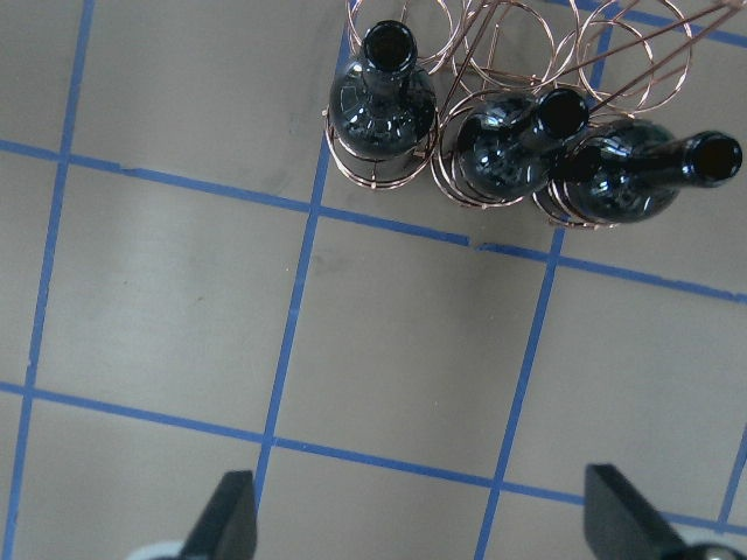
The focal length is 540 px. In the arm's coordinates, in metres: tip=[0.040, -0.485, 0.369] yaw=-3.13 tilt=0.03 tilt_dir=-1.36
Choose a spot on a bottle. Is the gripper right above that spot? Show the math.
Bottle: at (375, 117)
Where the gripper would land: (392, 316)
Gap right in the picture ≈ -0.012 m
Gap up in the picture ≈ 0.149 m
Picture right, in the arm's axes = (cos(yaw), sin(yaw)) = (cos(-3.13), sin(-3.13)) = (-1.000, -0.012)
Picture up, in the arm's axes = (-sin(yaw), cos(yaw)) = (0.012, -1.000)
Move = gap right * picture right + gap up * picture up = -0.012 * (-1.000, -0.012) + 0.149 * (0.012, -1.000) = (0.014, -0.149) m
Goal = tip + move = (0.040, -0.485) + (0.014, -0.149) = (0.054, -0.634) m
Length of the move = sqrt(0.014^2 + (-0.149)^2) = 0.150 m
Lined up (within 0.02 m)? 0.150 >= 0.02, so no
